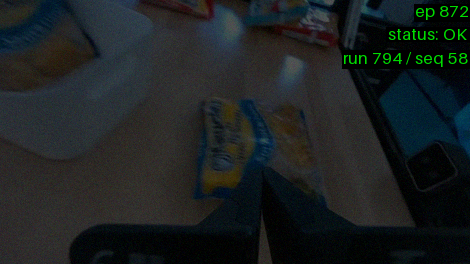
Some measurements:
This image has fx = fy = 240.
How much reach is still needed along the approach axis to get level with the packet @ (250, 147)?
About 10.1 centimetres.
